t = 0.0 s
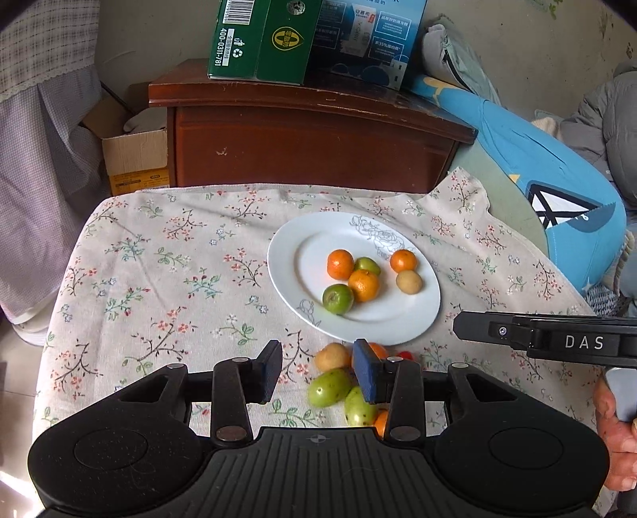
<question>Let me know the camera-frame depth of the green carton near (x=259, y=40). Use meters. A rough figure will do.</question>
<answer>0.25 metres</answer>
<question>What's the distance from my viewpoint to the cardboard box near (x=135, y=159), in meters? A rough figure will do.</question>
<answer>0.41 metres</answer>
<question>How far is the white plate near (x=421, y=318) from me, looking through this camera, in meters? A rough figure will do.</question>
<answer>0.30 metres</answer>
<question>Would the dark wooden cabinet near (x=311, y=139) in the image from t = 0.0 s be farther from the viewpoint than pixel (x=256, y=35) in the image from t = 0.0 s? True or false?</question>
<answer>true</answer>
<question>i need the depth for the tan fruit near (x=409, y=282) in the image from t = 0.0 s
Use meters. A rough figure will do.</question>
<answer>0.32 metres</answer>
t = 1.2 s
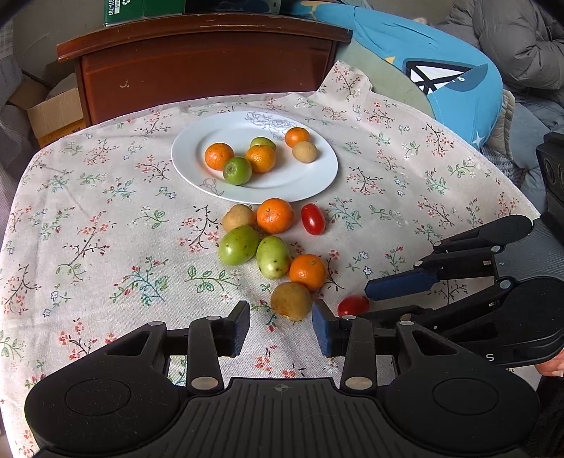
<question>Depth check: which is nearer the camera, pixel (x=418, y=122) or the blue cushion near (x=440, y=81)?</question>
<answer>the blue cushion near (x=440, y=81)</answer>
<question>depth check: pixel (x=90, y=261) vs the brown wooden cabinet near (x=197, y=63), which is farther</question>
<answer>the brown wooden cabinet near (x=197, y=63)</answer>
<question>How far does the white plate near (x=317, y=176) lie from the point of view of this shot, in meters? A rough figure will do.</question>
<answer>0.29 metres</answer>
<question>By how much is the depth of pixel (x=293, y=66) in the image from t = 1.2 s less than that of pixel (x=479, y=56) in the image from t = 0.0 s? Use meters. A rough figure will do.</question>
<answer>0.24 metres</answer>
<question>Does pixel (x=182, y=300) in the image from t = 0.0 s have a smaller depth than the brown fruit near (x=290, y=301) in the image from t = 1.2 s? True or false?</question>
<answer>false</answer>
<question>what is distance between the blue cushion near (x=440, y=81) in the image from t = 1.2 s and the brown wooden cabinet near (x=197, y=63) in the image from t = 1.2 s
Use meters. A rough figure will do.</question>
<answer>0.36 metres</answer>
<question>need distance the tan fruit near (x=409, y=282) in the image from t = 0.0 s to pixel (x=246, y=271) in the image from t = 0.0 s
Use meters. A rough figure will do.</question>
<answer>0.18 metres</answer>
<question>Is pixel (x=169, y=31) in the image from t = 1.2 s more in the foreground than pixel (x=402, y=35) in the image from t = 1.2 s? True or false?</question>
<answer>true</answer>
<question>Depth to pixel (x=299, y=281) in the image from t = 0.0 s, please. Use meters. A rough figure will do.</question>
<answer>0.31 metres</answer>
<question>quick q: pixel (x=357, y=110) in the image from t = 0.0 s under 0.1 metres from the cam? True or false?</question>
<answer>false</answer>
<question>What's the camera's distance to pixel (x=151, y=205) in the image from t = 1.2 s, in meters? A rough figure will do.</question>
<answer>0.24 metres</answer>
